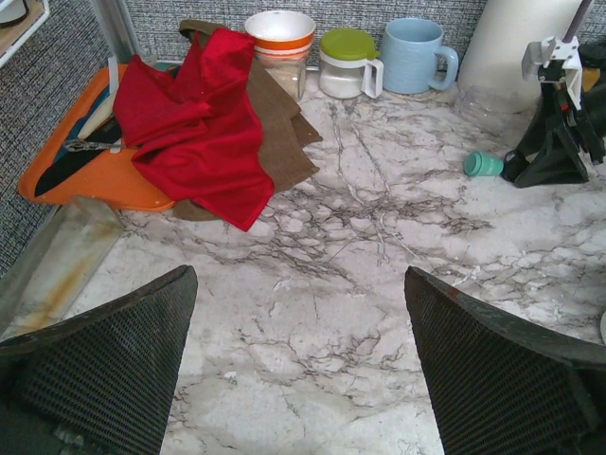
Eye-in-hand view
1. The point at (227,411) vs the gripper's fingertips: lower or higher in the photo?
The point at (227,411) is lower in the photo.
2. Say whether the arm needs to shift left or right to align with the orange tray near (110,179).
That's left.
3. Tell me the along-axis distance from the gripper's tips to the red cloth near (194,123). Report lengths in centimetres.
33.8 cm.
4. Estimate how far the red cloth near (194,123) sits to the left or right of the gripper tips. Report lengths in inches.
For the red cloth near (194,123): 5.4 in left.
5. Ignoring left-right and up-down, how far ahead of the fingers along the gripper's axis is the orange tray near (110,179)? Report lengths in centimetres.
The orange tray near (110,179): 28.6 cm.
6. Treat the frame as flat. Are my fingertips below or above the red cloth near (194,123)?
In the frame, the fingertips are below the red cloth near (194,123).
